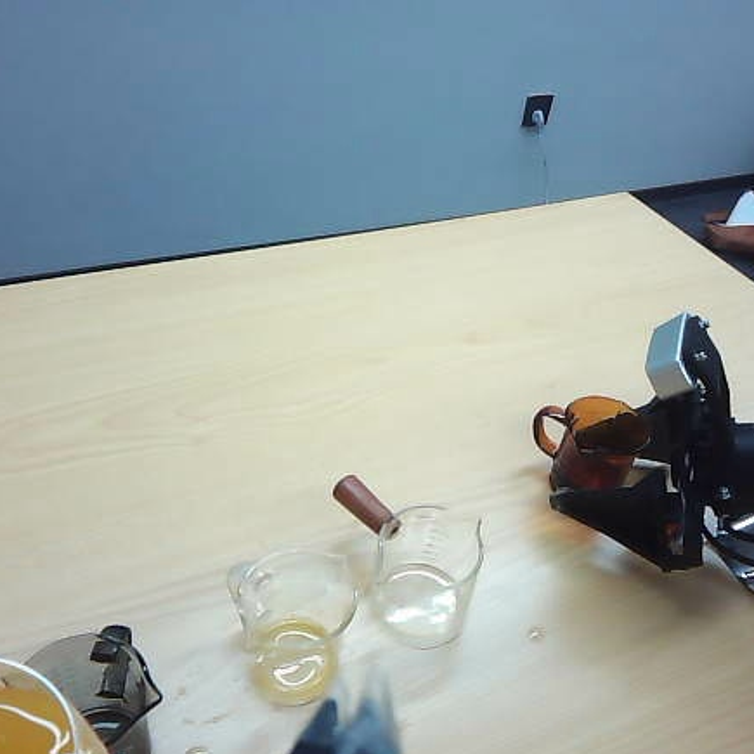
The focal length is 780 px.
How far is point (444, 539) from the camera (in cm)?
51.6
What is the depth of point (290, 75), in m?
1.82
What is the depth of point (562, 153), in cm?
242.6
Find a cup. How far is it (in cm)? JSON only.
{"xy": [429, 546], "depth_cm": 51.0}
